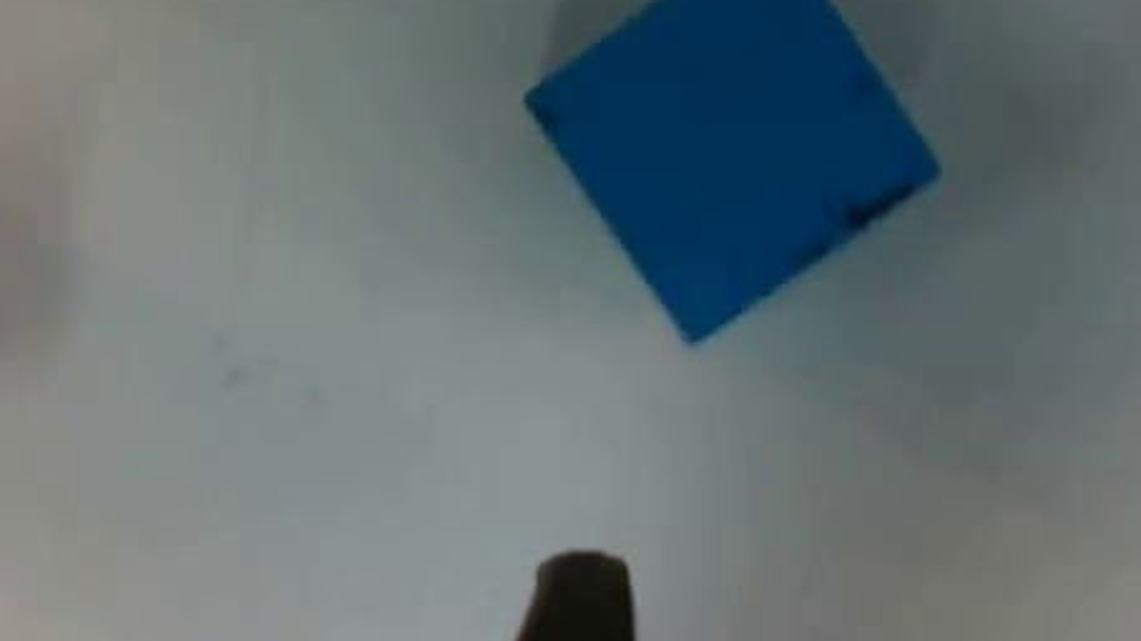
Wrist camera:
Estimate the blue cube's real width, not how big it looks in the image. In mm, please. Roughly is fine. approx. 50mm
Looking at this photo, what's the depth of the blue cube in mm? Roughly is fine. approx. 253mm
